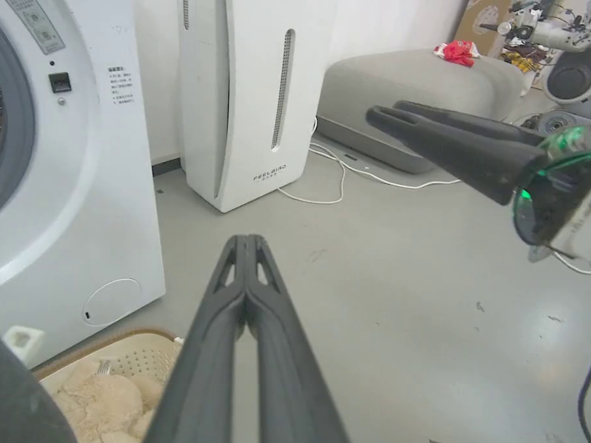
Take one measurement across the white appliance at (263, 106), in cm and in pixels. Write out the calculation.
Physical span ≈ 39.6 cm
Endpoints: (181, 106), (316, 106)
Span in pixels = 316 − 181 = 135 px
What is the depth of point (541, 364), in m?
0.68
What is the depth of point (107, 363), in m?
0.48
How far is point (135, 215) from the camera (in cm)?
53.9
